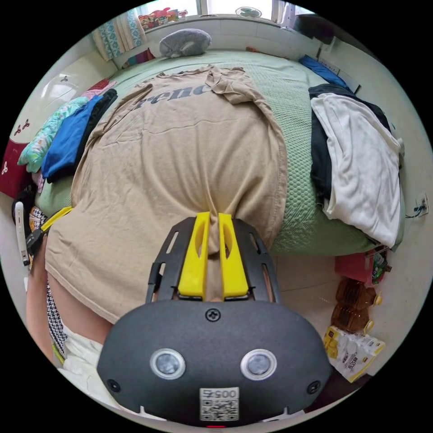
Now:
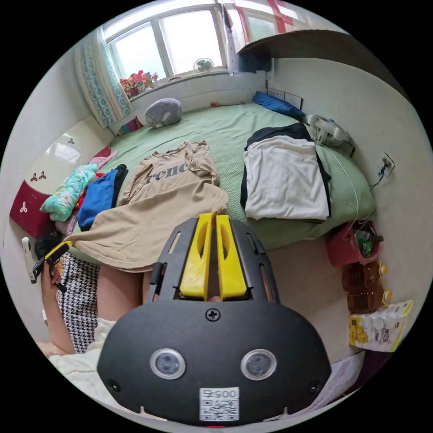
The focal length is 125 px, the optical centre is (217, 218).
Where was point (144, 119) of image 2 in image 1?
[157, 49]
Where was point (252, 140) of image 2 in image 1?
[322, 91]
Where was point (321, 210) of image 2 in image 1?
[393, 236]
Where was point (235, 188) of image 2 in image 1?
[300, 144]
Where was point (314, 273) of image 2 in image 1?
[318, 274]
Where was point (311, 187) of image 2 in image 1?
[393, 200]
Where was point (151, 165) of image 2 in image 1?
[150, 86]
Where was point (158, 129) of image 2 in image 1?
[173, 59]
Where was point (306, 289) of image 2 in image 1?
[305, 289]
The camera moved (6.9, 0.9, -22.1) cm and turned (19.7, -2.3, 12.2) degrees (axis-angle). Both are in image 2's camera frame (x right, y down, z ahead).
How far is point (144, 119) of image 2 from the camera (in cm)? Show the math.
In image 1: (157, 49)
Lens distortion: too large to triangulate
Depth ~ 119.0 cm
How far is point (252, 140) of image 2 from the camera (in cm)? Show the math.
In image 1: (322, 91)
Lens distortion: too large to triangulate
Depth ~ 48.4 cm
